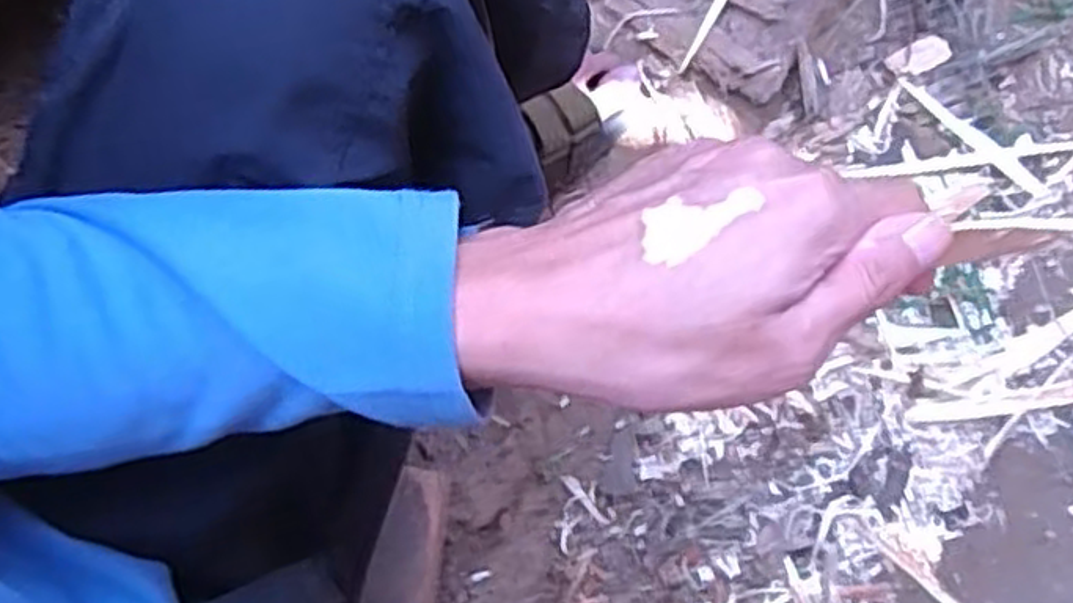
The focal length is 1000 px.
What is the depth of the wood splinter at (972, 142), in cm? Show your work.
Edge pixels: (900, 86), (1045, 191)
Real size ≈ 16.0 cm
Size in the image = sqrt((1045 - 900)^2 + (191 - 86)^2) = 179 px
Depth = focal length * real size / size in the image = 1000 * 16.0 / 179 = 89.4 cm
